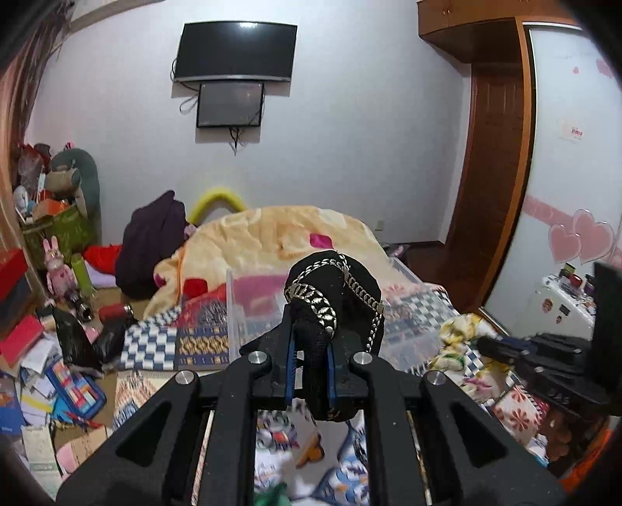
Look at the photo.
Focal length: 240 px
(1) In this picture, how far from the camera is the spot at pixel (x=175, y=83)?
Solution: Depth: 101.9 cm.
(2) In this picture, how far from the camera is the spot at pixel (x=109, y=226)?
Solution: Depth: 123.1 cm.
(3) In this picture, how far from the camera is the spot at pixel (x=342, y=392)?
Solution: Depth: 6.5 cm.
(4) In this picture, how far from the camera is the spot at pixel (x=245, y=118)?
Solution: Depth: 122.5 cm.
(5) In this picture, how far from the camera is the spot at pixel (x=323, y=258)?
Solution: Depth: 12.4 cm.
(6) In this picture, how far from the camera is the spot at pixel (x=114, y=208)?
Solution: Depth: 120.6 cm.
